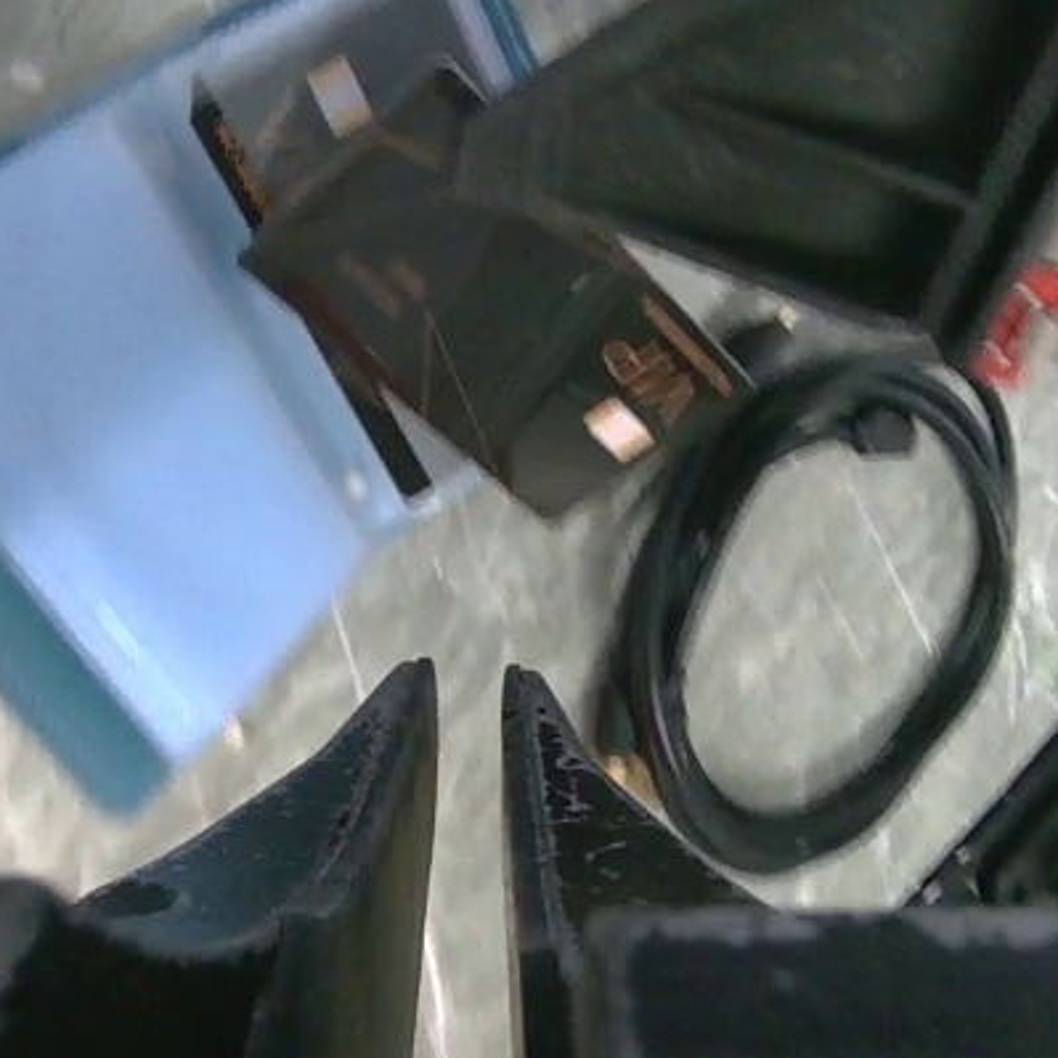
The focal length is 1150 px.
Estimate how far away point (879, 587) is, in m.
0.34
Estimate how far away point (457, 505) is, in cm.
25.7
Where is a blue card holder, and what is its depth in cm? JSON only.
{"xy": [38, 388], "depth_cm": 19.5}
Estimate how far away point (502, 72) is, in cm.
23.3
